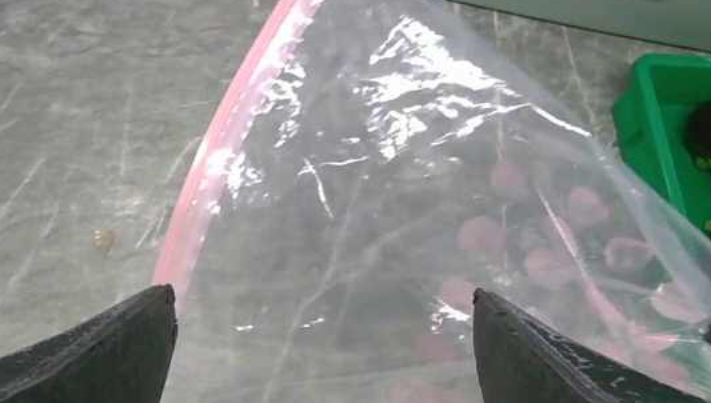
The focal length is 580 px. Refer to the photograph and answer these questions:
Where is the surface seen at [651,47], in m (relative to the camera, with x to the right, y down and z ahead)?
(0.293, -0.152, 0.581)

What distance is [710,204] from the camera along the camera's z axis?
0.53 m

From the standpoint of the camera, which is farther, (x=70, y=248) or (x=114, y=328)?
(x=70, y=248)

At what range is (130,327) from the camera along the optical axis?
11.6 cm

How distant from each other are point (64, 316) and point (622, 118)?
0.49 meters

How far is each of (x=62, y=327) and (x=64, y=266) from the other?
0.04 meters

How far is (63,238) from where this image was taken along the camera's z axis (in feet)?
1.38

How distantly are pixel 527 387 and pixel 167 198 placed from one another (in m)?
0.39

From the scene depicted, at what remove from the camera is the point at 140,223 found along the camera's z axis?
43.4 centimetres

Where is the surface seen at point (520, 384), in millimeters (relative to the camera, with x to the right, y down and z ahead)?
(31, 34, 106)

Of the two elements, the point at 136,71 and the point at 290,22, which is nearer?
the point at 290,22

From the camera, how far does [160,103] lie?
47.1 centimetres

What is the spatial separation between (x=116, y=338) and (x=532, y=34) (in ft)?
1.76

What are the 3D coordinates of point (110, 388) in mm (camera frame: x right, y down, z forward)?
(-46, 35, 106)

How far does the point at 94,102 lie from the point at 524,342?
1.455 feet

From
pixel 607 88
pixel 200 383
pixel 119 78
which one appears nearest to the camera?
pixel 200 383

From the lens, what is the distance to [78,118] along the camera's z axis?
0.46 metres

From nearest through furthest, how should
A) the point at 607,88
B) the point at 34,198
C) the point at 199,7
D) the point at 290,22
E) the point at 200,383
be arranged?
the point at 290,22 < the point at 200,383 < the point at 34,198 < the point at 199,7 < the point at 607,88

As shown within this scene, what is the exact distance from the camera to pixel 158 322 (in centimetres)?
13.4

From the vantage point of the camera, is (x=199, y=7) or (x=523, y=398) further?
(x=199, y=7)

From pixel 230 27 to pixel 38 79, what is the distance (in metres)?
0.16

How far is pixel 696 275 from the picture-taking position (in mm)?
266

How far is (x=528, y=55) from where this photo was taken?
553mm
